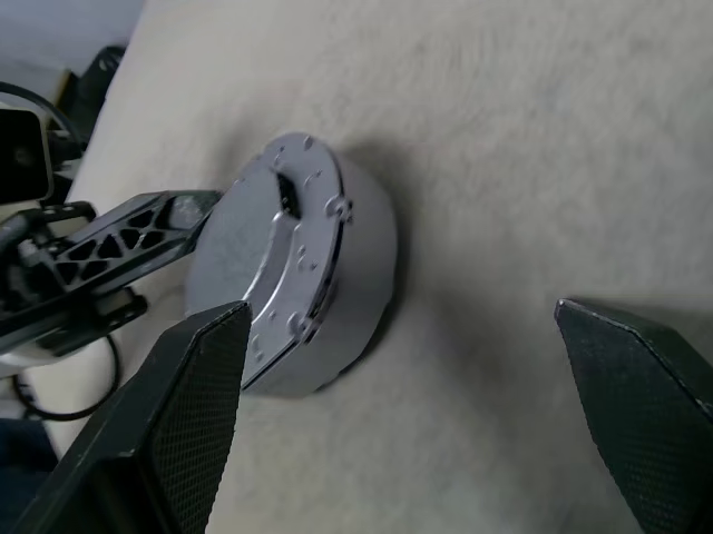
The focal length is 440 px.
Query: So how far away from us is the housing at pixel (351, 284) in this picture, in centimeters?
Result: roughly 12 centimeters
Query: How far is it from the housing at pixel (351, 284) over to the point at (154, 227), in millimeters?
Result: roughly 99 millimeters
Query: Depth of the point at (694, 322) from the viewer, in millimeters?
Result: roughly 85 millimeters
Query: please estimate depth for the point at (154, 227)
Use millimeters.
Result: roughly 175 millimeters
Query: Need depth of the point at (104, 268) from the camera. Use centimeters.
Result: roughly 17 centimeters
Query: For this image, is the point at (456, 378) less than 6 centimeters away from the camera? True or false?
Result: false
